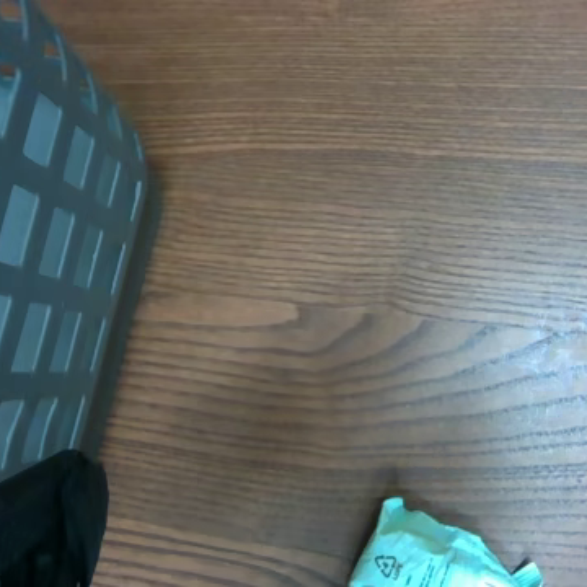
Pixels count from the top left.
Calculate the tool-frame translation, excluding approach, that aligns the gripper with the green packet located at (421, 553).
1.2 inches to the right, 5.2 inches down.
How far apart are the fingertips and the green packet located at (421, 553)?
6.4 inches.
